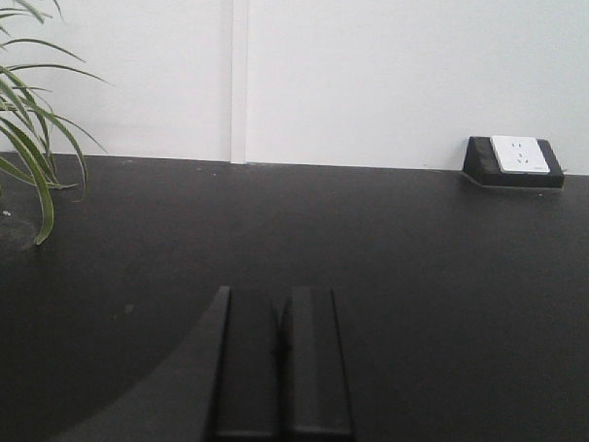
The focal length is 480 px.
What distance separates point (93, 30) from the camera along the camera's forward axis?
0.780 meters

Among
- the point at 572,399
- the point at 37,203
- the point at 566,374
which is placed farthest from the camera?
the point at 37,203

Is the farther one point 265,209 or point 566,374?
point 265,209

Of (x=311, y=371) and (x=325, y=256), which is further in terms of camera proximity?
(x=325, y=256)

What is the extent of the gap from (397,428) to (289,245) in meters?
0.501

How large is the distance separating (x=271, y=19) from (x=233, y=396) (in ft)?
2.633

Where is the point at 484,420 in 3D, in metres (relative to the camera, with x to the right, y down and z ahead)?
(0.128, 0.135, 0.339)

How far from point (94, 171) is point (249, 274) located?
1.349 feet

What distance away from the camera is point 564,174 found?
36.79 inches

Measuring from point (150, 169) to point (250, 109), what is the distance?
0.203 metres

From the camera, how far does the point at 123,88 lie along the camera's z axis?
32.17 inches

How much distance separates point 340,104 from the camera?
857 millimetres

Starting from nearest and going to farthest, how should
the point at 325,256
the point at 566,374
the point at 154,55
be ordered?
the point at 566,374, the point at 325,256, the point at 154,55

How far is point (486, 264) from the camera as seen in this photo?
1.832 feet

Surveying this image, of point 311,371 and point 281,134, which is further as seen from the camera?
point 281,134

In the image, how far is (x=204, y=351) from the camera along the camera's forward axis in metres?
0.090

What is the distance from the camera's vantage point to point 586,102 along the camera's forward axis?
88.4cm

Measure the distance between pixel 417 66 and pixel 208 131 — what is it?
385 millimetres

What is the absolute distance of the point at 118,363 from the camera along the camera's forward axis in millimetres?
364

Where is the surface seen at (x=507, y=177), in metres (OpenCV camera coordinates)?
(0.365, -0.075, 0.837)

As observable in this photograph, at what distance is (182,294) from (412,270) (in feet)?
0.813

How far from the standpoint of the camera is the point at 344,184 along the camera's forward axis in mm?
798

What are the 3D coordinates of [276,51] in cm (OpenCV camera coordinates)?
(-3.1, -29.1, 81.5)
